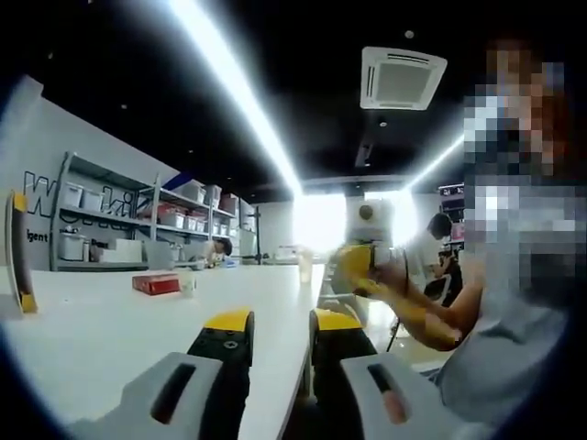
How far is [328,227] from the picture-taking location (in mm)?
5154

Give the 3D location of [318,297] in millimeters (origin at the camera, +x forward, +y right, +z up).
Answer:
(659, 105, -268)

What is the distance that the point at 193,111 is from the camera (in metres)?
2.132

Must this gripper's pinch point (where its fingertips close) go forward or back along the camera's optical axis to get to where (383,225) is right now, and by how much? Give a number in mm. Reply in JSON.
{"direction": "forward", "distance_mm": 137}

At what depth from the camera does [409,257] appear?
1542mm

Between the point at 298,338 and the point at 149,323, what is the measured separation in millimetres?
334

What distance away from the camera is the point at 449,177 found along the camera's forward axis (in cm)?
393.5

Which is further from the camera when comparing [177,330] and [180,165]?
[180,165]

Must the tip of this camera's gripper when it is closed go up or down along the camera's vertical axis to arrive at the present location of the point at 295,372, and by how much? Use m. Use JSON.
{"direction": "down", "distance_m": 0.155}

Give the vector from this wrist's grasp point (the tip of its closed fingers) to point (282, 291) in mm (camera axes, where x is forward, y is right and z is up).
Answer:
(638, -25, -232)

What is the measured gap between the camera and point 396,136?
8.994ft

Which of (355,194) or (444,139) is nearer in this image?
(444,139)

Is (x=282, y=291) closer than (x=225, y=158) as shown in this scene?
Yes

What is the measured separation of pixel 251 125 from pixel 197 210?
6.753 ft

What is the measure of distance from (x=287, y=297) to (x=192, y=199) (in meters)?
3.381

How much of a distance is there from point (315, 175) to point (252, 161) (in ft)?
5.453

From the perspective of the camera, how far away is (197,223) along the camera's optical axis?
11.180 feet

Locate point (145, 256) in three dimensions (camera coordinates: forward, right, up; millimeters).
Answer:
(2065, -1938, -447)

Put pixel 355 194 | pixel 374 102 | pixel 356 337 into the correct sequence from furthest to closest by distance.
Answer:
pixel 355 194
pixel 374 102
pixel 356 337

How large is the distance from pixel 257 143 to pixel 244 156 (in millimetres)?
515

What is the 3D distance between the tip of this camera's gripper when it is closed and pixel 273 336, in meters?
0.273

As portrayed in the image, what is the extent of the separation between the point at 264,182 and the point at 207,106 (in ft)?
9.429

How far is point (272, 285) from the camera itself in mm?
894

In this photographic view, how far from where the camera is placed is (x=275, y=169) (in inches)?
164.98

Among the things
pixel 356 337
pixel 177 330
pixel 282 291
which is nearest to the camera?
pixel 356 337

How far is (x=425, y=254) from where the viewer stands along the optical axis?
1.374 meters

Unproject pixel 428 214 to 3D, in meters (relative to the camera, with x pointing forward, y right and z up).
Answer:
(4.466, 3.929, 0.251)
